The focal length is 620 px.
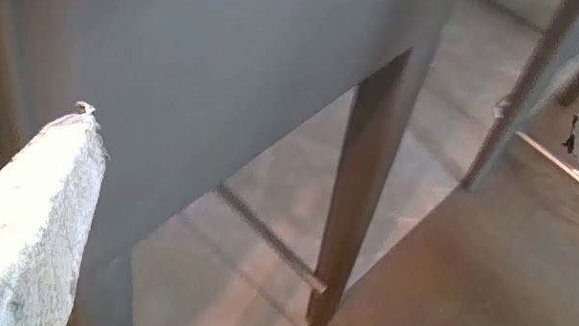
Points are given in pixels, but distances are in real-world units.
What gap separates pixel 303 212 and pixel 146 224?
0.711 meters

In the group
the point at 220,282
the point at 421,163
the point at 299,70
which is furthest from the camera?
the point at 421,163

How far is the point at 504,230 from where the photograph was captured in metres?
1.099

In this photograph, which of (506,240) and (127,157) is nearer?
(127,157)

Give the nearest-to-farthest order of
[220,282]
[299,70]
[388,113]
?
[299,70]
[388,113]
[220,282]

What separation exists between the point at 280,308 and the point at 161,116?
2.217 ft

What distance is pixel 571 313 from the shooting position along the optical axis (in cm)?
101.1

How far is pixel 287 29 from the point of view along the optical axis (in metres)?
0.316

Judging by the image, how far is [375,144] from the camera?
58.1 cm

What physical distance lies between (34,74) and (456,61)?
1281 mm

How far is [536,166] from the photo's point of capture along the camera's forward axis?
122.6cm

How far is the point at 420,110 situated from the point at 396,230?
32.2 centimetres

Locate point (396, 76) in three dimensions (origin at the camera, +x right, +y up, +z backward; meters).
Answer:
(0.089, 0.071, -0.516)

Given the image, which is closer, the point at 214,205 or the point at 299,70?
the point at 299,70

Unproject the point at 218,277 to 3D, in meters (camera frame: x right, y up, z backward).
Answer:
(-0.107, -0.172, -0.932)

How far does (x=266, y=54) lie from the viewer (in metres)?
0.315

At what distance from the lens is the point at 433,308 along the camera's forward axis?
965mm

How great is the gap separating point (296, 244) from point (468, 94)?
568mm

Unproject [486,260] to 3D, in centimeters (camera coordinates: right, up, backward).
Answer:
(33.2, -16.4, -104.9)

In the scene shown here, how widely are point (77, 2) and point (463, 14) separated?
145.3 cm

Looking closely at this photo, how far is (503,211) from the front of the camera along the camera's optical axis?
1.132 metres

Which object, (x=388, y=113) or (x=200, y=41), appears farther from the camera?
(x=388, y=113)

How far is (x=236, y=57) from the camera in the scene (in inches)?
11.74
